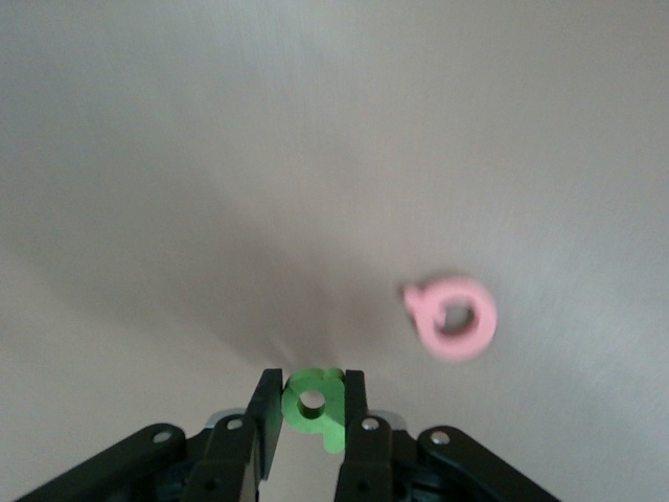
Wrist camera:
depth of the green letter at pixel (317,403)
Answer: 15.9 cm
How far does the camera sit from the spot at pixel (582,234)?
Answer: 16.4 cm
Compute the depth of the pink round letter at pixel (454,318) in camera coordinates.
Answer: 17.3 cm
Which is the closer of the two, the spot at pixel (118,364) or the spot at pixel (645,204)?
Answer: the spot at pixel (645,204)
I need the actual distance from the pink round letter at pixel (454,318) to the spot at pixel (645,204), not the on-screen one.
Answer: 8.8 cm
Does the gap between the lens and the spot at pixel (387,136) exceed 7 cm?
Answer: yes
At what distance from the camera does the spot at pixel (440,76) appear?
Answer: 15.9 cm
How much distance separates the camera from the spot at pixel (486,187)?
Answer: 16.4 cm
